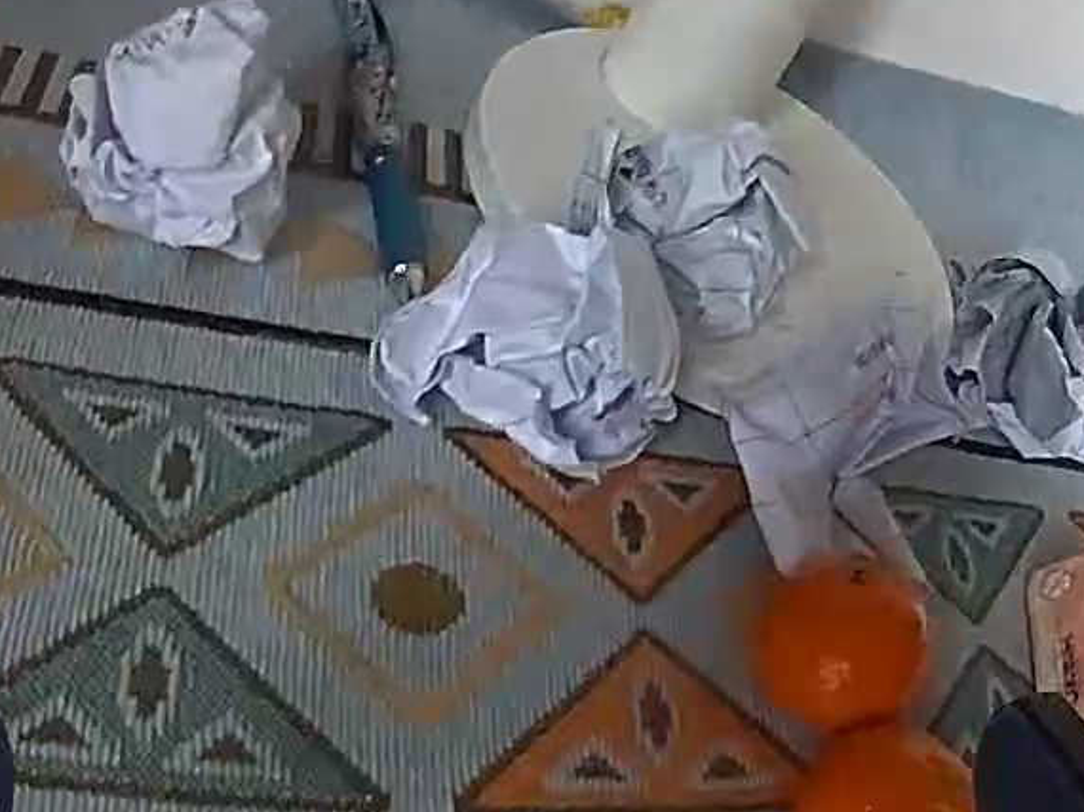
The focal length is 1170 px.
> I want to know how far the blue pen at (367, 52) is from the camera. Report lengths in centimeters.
32.6 centimeters
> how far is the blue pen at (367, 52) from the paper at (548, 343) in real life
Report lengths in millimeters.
133 millimeters
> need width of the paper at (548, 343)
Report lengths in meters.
0.055 meters
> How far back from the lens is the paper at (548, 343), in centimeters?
23.5 centimeters
